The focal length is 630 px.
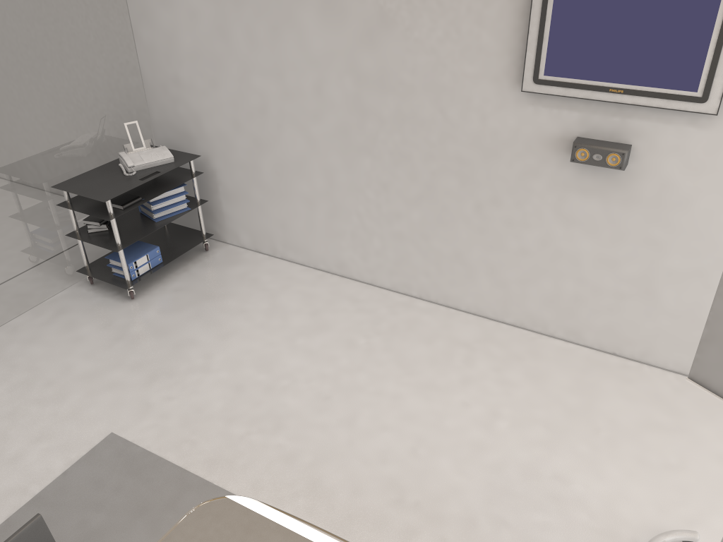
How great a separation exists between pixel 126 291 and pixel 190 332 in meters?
0.84

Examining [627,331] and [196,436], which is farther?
[627,331]

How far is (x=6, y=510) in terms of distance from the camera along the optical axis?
319 cm

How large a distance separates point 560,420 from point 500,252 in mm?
1172

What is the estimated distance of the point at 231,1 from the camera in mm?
4358

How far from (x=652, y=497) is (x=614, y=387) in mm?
832

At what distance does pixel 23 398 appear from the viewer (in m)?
3.91

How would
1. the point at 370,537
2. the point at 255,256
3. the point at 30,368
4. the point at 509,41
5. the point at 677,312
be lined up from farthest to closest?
the point at 255,256 → the point at 30,368 → the point at 677,312 → the point at 509,41 → the point at 370,537

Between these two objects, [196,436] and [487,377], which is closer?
[196,436]

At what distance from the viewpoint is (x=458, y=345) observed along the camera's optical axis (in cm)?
427

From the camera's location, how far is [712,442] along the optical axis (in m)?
3.49

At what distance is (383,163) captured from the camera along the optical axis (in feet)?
14.3

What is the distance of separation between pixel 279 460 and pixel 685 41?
300cm

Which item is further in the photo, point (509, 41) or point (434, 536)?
point (509, 41)

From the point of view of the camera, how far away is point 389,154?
4301 mm

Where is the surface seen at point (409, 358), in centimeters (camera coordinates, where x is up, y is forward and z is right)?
(-58, 416, 32)

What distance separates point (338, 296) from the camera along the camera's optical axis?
4.80m

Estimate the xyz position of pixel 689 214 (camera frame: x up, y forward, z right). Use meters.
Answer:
(0.31, 3.50, 1.83)

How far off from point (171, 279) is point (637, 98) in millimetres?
3616

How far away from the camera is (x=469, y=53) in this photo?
12.1 feet

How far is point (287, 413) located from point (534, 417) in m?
1.46

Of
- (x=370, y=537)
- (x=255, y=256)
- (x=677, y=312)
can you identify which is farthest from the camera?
(x=255, y=256)

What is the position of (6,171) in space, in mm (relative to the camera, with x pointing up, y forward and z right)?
(688, 4312, -2444)
